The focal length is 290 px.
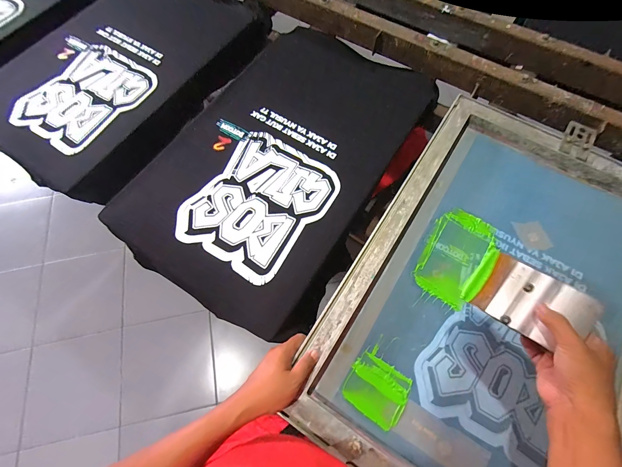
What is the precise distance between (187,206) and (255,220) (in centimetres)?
13.1

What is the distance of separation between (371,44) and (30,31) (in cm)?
94.8

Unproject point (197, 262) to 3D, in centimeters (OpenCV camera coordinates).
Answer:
(-19.7, 5.0, 50.5)

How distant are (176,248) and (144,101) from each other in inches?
14.41

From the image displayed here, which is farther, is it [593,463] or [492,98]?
[492,98]

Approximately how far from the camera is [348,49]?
28.42 inches

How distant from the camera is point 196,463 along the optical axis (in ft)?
1.103

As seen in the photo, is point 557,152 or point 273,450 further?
point 557,152

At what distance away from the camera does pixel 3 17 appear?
78.3cm

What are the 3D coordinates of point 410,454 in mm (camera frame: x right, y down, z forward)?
(137, 303, 399)

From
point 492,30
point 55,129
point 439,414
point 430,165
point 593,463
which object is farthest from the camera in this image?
point 492,30

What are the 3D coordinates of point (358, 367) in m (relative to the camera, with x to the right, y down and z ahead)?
(0.072, 0.203, 0.440)

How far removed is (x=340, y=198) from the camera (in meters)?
0.544

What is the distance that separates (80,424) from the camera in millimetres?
1242

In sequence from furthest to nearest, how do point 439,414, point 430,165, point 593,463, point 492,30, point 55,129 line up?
point 492,30
point 55,129
point 430,165
point 439,414
point 593,463

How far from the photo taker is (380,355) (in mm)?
446

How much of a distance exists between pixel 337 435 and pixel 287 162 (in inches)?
18.16

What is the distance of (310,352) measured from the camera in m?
0.417

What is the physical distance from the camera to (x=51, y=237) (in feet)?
5.792

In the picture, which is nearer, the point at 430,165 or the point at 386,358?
the point at 386,358

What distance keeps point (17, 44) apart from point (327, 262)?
105.2 centimetres

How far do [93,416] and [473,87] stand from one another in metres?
1.821

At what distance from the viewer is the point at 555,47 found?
620 mm
